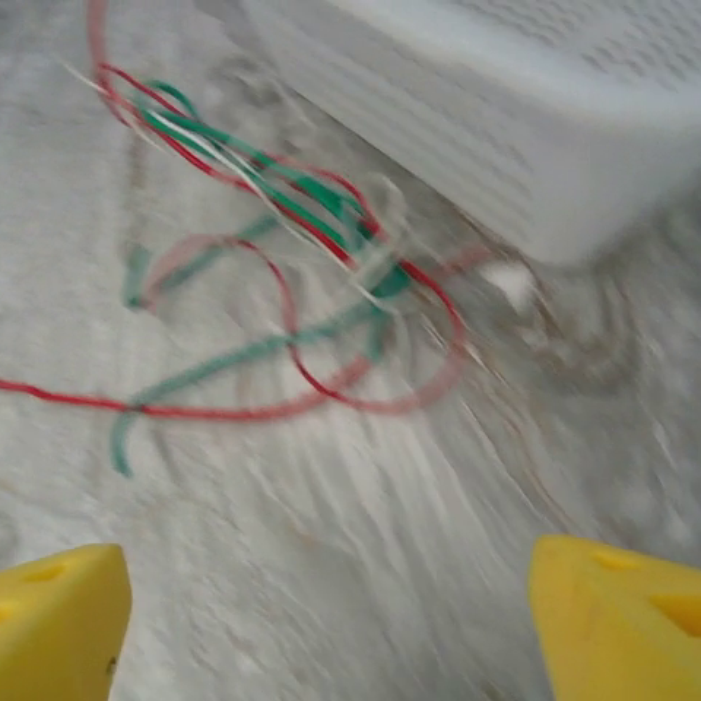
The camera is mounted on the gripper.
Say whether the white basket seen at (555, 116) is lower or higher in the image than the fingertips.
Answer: higher
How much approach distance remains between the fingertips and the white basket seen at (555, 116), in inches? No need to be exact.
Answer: 3
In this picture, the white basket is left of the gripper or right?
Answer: right
